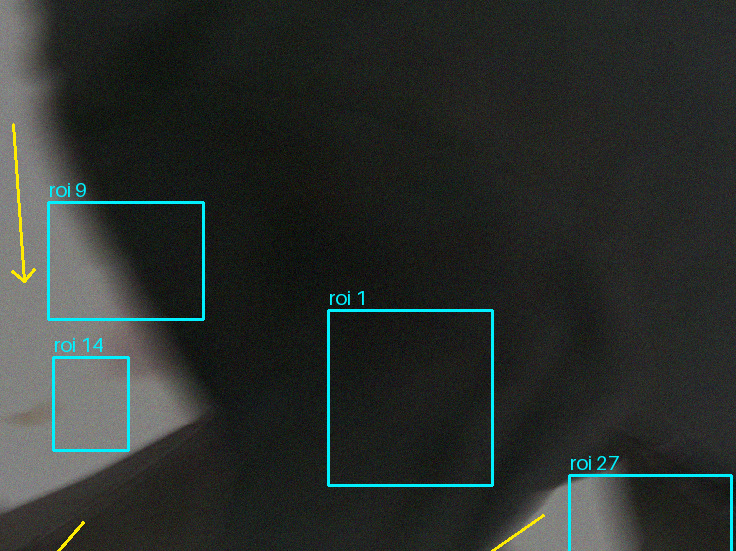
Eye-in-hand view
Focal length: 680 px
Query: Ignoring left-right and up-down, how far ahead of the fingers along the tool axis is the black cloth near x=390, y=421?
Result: approx. 1 inch
